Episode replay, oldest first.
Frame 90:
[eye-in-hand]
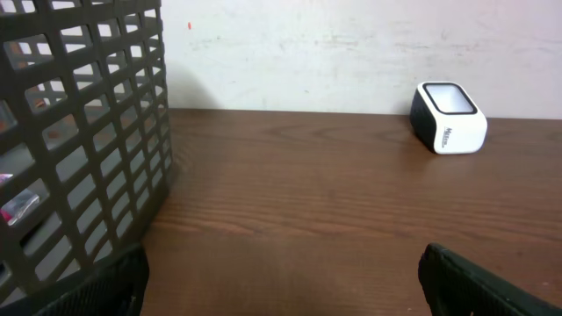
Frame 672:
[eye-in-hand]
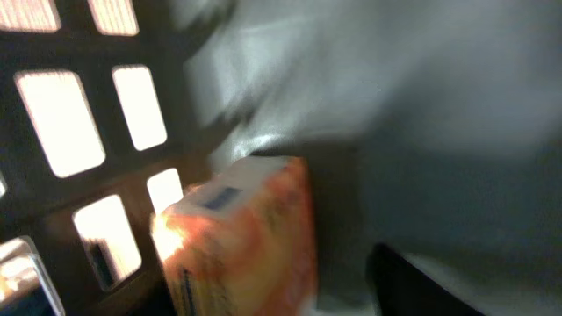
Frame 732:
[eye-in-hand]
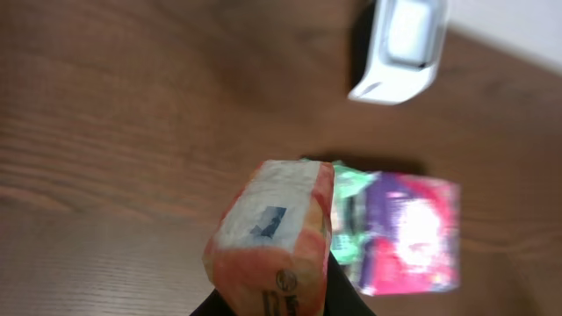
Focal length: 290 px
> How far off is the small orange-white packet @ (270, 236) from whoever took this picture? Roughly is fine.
The scene depth at the small orange-white packet @ (270, 236) is 66 mm.
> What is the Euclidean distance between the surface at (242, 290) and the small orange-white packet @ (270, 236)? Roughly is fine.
A straight line from the surface at (242, 290) to the small orange-white packet @ (270, 236) would be 13 mm long.
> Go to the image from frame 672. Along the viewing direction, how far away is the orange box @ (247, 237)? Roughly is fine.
The orange box @ (247, 237) appears at a camera distance of 69 mm.
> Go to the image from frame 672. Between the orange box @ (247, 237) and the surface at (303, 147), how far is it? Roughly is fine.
distance from the surface at (303, 147) to the orange box @ (247, 237) is roughly 45 mm
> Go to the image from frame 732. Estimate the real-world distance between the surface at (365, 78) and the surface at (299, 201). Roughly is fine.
Between the surface at (365, 78) and the surface at (299, 201), the distance is 285 mm.
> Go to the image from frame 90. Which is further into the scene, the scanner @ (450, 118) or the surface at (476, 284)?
Comparing how far the scanner @ (450, 118) and the surface at (476, 284) are from the camera, the farther is the scanner @ (450, 118).
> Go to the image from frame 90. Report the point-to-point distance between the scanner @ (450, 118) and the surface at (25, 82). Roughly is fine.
The segment joining the scanner @ (450, 118) and the surface at (25, 82) has a length of 498 mm.
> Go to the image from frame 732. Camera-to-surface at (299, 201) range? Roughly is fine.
The scene depth at the surface at (299, 201) is 80 mm.
